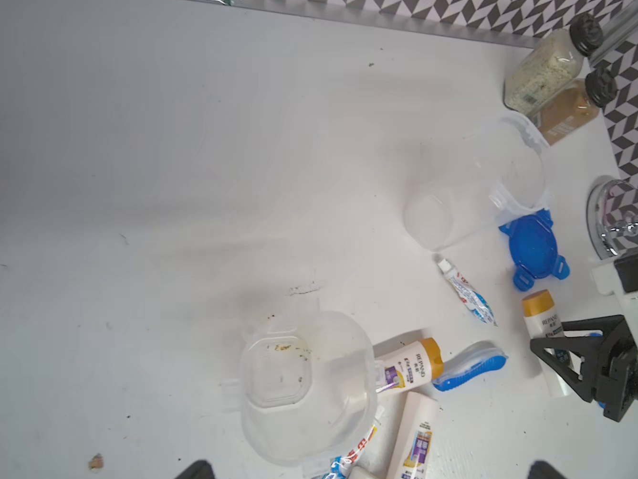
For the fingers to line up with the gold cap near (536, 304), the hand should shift 22 centimeters to the right.
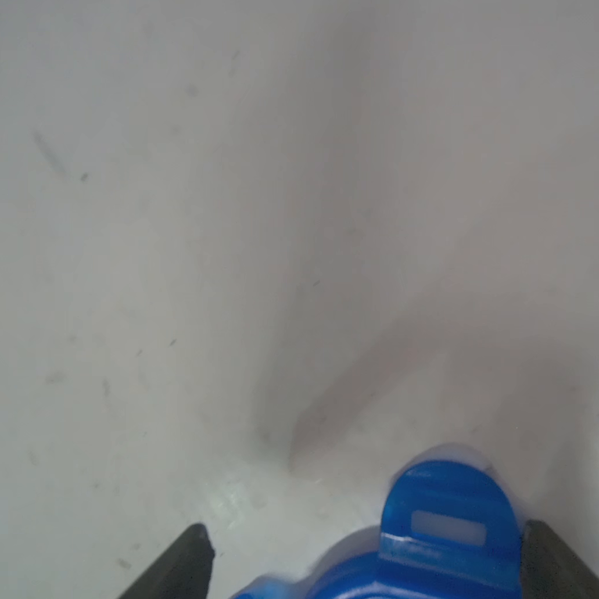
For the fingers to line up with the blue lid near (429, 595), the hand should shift 2 centimeters to the right.
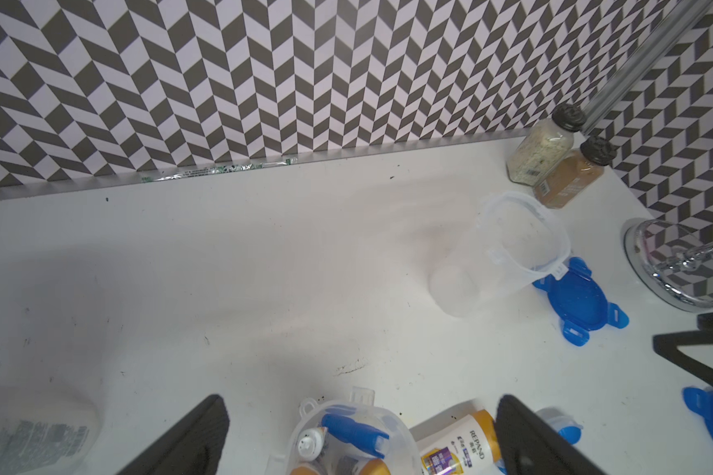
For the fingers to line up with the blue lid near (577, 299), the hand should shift 31 centimeters to the right.
